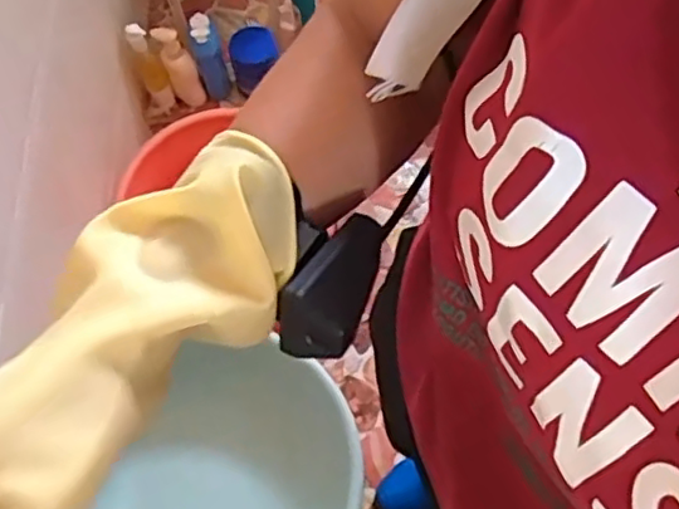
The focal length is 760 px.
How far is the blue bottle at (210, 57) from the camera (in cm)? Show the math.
Edge pixels: (198, 12), (221, 101)
Real span ≈ 17.4 cm
Span in the image = √((221 - 198)² + (101 - 12)²) = 92 px
Distance from the camera = focal length × real span / span in the image = 760 × 17.4 / 92 = 143.7 cm
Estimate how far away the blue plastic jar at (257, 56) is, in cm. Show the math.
Edge pixels: (249, 25), (249, 95)
Real span ≈ 13.5 cm
Span in the image = 95 - 25 = 70 px
Distance from the camera = focal length × real span / span in the image = 760 × 13.5 / 70 = 146.6 cm
